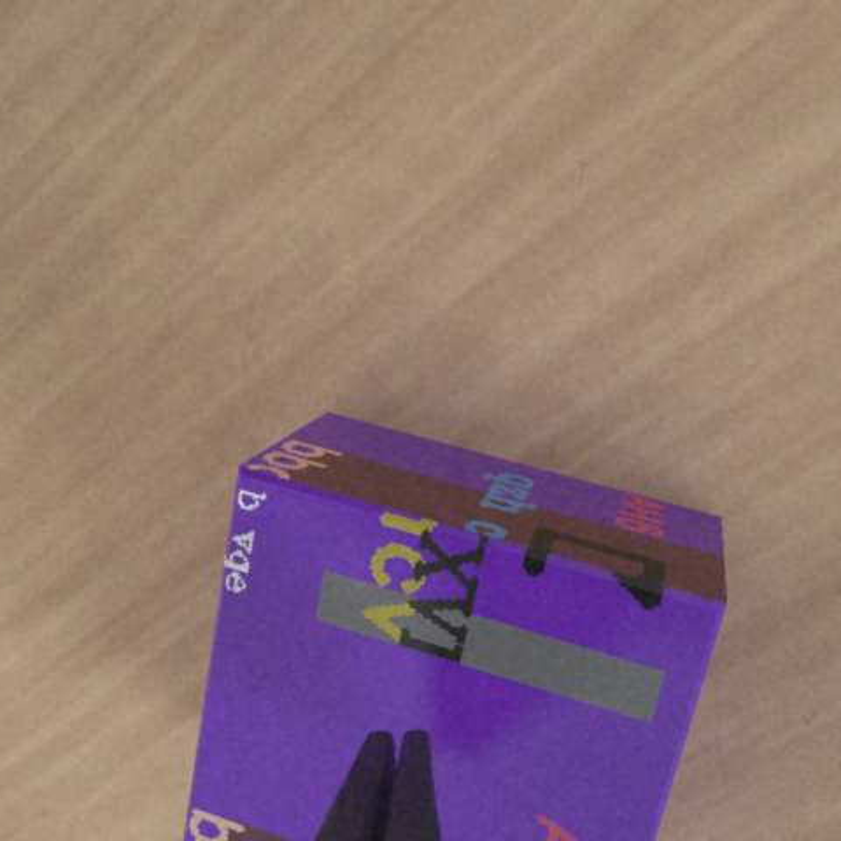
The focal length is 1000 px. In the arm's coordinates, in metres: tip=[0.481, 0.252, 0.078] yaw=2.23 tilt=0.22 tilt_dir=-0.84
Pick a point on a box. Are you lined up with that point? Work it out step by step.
Box: pixel (451, 640)
Spot straight below the gripper: (426, 743)
Gap right in the image ≈ 0.004 m
Gap up in the image ≈ 0.015 m
Image right, in the arm's axes = (cos(yaw), sin(yaw)) = (cos(2.23), sin(2.23)) = (-0.612, 0.790)
Image up, in the arm's axes = (-sin(yaw), cos(yaw)) = (-0.790, -0.612)
Move = gap right · image right + gap up · image up = 0.004 · (-0.612, 0.790) + 0.015 · (-0.790, -0.612) = (-0.014, -0.006) m
Target = tip + move = (0.481, 0.252) + (-0.014, -0.006) = (0.467, 0.246) m
Distance to move = √((-0.014)² + (-0.006)²) = 0.015 m
Lined up (within 0.02 m)? 0.015 < 0.02, so yes
